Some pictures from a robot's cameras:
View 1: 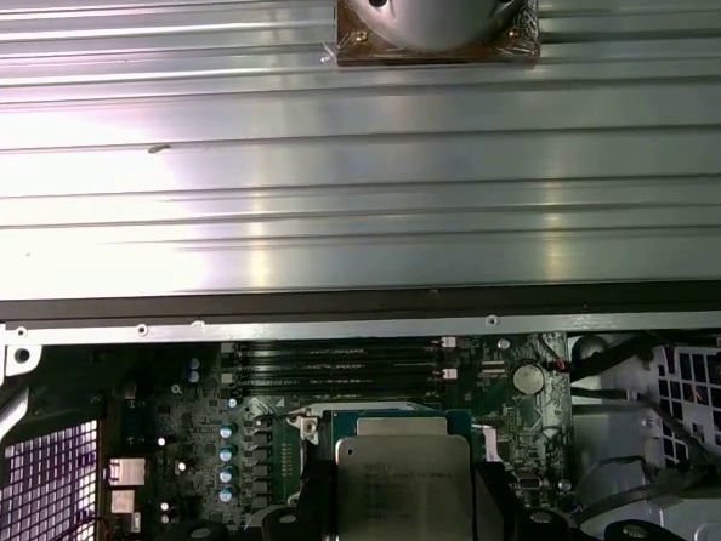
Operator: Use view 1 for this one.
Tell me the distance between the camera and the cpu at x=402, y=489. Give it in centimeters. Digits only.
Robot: 14.5
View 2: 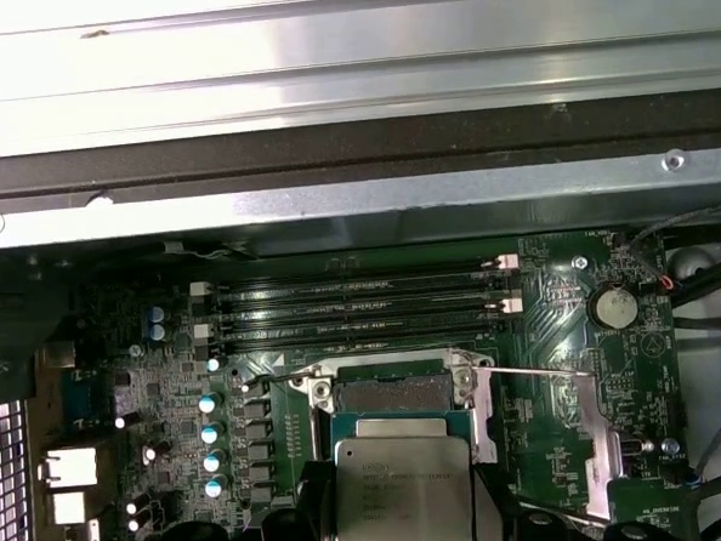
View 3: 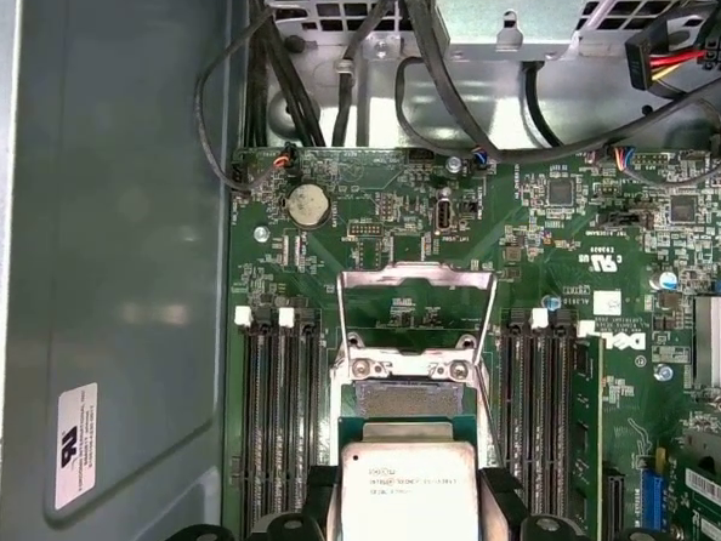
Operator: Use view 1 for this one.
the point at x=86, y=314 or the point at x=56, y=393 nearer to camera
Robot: point at x=86, y=314
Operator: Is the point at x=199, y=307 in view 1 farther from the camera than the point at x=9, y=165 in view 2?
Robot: yep
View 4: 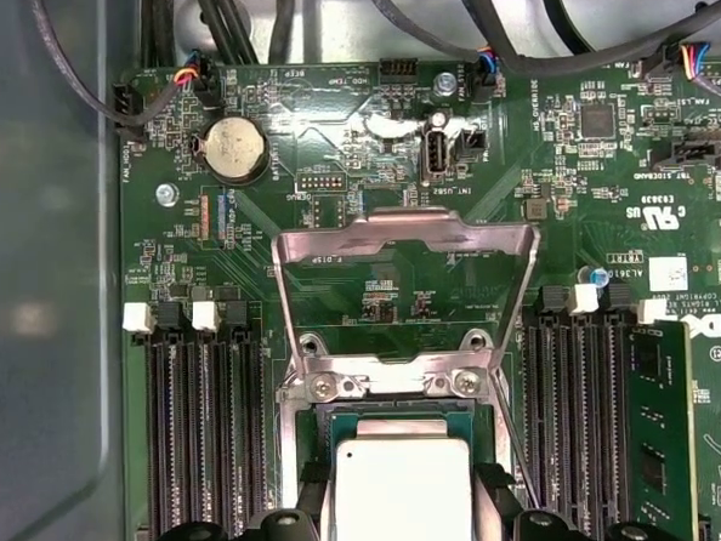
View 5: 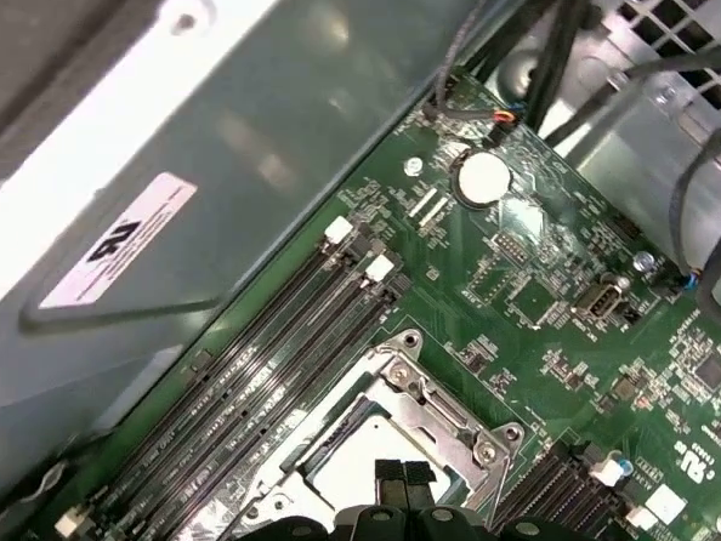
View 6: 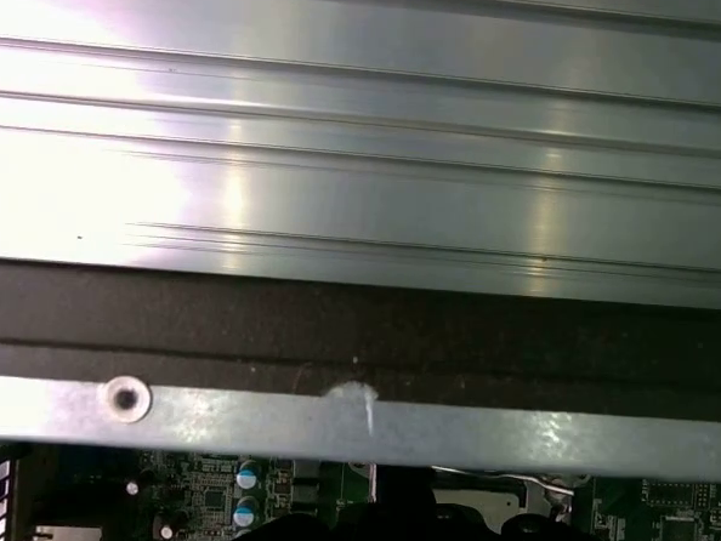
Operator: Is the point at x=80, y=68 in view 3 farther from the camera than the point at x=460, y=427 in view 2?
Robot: nope
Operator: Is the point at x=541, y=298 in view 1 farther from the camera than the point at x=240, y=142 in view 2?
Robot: yep
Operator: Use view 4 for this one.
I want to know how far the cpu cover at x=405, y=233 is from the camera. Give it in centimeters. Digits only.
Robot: 10.9
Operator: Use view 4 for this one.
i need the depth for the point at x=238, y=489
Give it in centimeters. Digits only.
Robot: 15.6
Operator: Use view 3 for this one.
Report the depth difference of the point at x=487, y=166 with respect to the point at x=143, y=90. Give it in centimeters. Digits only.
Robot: 6.5
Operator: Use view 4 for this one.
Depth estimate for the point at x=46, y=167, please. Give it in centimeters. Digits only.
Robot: 12.9
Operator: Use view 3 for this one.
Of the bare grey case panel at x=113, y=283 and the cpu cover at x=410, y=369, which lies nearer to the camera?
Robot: bare grey case panel
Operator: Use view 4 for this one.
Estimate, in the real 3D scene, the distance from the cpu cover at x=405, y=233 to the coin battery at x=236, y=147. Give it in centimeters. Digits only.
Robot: 7.6
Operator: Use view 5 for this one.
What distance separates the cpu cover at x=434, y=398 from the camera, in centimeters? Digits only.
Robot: 18.5
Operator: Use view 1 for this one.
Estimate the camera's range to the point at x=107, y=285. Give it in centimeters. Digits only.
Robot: 37.4
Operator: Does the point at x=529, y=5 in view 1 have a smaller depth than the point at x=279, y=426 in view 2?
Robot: nope
